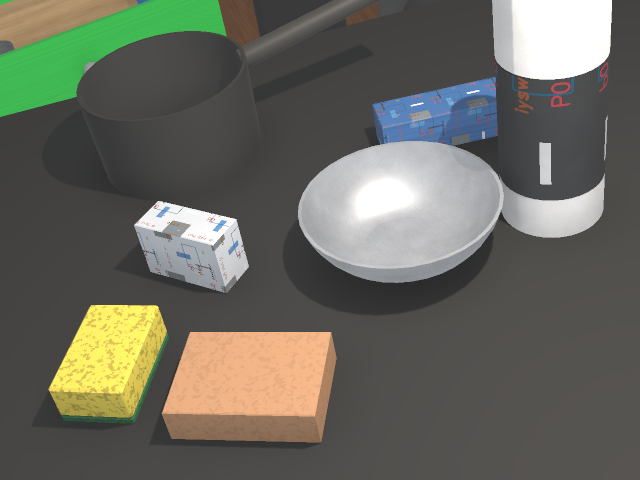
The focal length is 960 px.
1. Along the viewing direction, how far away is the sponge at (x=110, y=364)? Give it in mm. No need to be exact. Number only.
729
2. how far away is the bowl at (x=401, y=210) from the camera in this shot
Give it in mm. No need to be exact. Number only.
870
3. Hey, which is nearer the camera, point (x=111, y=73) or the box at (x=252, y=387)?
box at (x=252, y=387)
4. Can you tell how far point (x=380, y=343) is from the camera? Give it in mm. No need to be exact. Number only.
754
